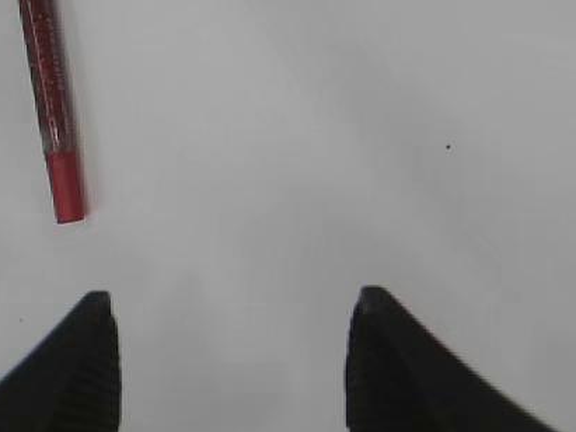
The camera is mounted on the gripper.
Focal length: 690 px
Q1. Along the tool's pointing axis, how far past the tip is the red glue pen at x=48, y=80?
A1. 0.204 meters.

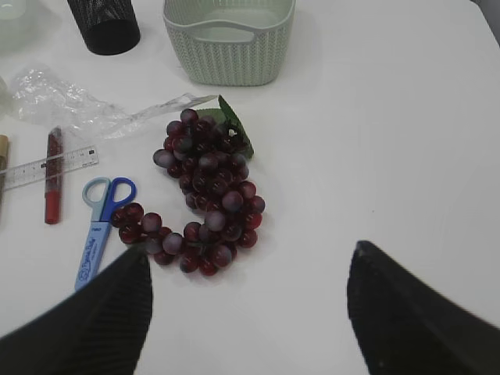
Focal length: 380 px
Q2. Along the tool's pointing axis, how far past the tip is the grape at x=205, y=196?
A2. 0.212 meters.

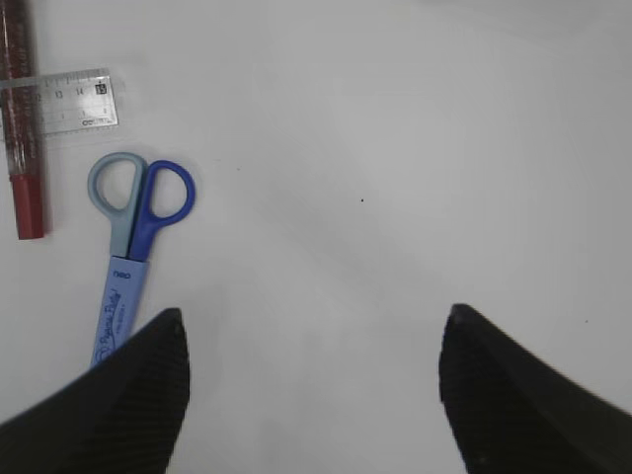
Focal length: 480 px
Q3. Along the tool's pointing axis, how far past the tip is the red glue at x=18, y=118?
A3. 0.144 meters.

